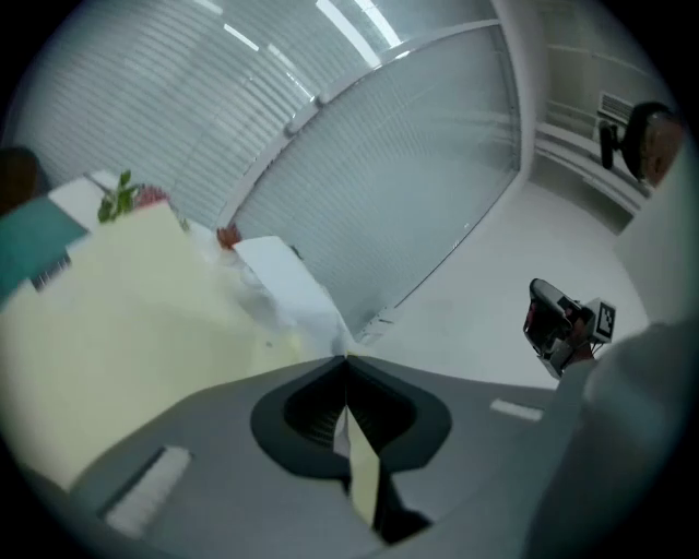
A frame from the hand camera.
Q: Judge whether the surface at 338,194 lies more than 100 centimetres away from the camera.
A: Nope
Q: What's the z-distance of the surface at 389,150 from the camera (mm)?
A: 443 millimetres from the camera.
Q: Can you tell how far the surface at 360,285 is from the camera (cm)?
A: Roughly 81.2 centimetres.
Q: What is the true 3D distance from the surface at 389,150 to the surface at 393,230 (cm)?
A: ~32.0 centimetres
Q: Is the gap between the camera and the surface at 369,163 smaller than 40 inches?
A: Yep
